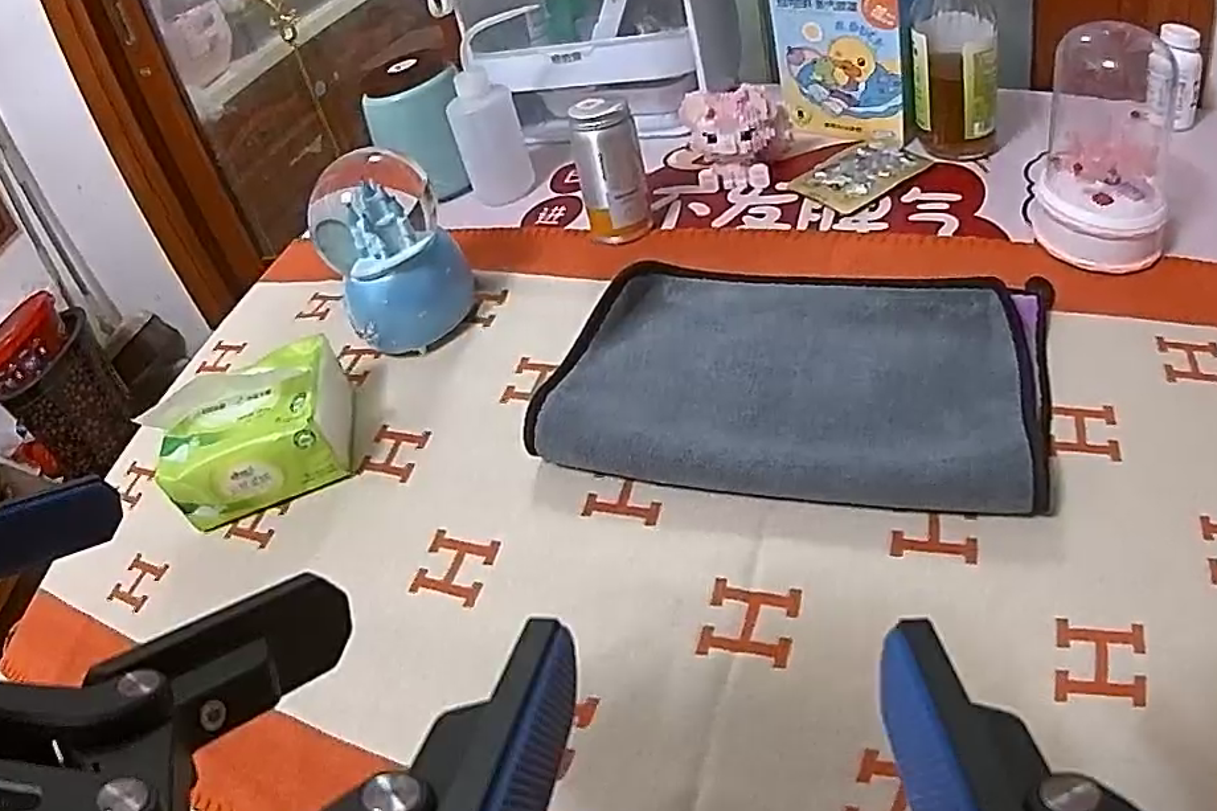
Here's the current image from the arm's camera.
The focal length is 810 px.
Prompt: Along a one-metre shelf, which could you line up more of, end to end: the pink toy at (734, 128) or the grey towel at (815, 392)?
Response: the pink toy

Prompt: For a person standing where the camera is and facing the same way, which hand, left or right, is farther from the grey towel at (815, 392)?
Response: left

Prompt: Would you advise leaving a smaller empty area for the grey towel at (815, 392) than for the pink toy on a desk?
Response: no

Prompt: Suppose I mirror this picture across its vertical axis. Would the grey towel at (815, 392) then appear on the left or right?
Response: left

